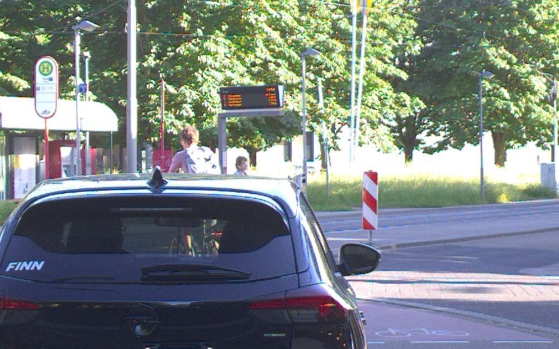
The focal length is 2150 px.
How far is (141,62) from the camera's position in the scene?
6750 centimetres

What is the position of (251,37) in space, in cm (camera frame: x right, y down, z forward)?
(-96, -475, 7488)

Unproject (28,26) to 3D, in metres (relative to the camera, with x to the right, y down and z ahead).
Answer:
(-9.31, -5.46, 79.75)

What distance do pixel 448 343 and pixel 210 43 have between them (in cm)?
5062

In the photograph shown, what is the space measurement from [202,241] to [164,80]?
195 feet

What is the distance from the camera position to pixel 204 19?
66.8 meters

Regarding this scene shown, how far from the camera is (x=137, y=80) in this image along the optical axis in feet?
224

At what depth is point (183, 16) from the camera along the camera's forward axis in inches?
2675

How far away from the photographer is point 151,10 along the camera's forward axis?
190ft

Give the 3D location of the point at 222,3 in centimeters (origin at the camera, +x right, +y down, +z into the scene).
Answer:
(-177, -525, 6615)

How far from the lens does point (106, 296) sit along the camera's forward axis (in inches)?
309

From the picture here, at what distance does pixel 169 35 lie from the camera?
67.6m

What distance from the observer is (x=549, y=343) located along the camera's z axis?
17.8 m

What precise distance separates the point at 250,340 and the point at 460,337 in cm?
1067

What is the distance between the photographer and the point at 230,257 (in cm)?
821
